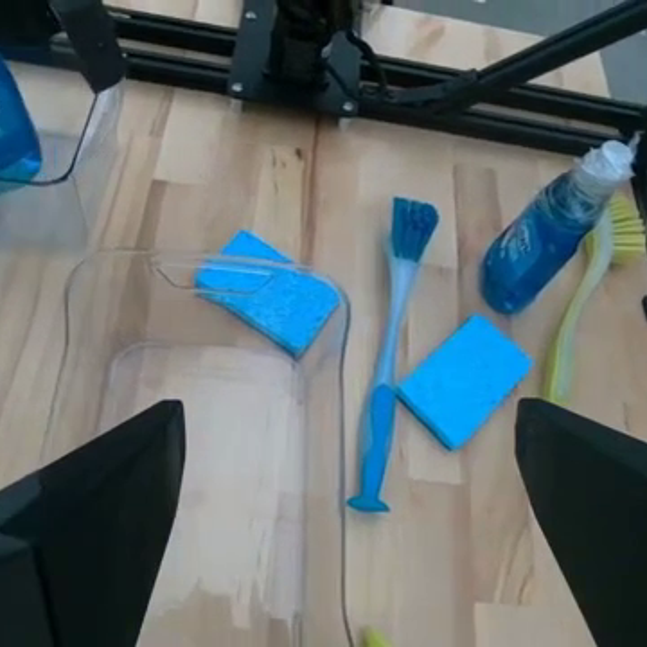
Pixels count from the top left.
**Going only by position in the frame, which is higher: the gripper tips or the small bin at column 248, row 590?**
The gripper tips are higher in the frame.

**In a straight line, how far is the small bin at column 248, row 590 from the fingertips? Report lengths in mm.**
Around 309 millimetres, I'd say.

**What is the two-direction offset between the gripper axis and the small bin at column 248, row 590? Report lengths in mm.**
The sideways and vertical offset from the gripper's axis to the small bin at column 248, row 590 is 46 millimetres left and 232 millimetres down.

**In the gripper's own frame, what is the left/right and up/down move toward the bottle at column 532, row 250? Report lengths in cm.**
The alignment correction needed for the bottle at column 532, row 250 in the gripper's frame is 16.3 centimetres right and 3.9 centimetres down.

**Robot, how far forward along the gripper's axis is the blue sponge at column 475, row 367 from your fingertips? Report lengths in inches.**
About 12.8 inches along the axis.

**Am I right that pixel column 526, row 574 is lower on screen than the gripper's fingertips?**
Yes.

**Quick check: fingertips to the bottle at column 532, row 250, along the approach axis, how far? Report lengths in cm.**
That'd be 33.9 centimetres.

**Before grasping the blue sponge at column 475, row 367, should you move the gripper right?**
Yes

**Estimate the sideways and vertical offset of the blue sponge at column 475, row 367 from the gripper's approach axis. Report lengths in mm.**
Move the gripper 124 millimetres right and 129 millimetres down.

